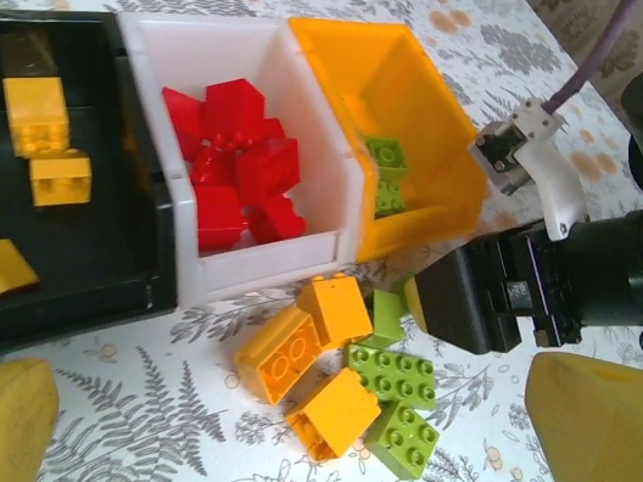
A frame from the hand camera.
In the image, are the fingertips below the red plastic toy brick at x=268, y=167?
Yes.
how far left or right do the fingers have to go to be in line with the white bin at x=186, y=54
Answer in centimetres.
Left by 6.9 cm.
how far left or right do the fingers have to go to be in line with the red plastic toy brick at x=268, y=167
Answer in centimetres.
Left by 1.1 cm.
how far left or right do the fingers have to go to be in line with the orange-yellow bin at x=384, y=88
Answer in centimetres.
Right by 8.9 cm.
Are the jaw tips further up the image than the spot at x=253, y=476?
Yes.
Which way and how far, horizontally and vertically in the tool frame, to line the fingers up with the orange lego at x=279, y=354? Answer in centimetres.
Left by 0.4 cm and down by 12.4 cm.
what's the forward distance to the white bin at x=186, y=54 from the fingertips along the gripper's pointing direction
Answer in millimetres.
272 mm.
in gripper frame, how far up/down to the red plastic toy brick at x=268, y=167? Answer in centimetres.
Down by 4.1 cm.
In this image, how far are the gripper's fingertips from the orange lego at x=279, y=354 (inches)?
7.3 in.
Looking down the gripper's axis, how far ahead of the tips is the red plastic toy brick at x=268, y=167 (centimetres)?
21.7 cm.
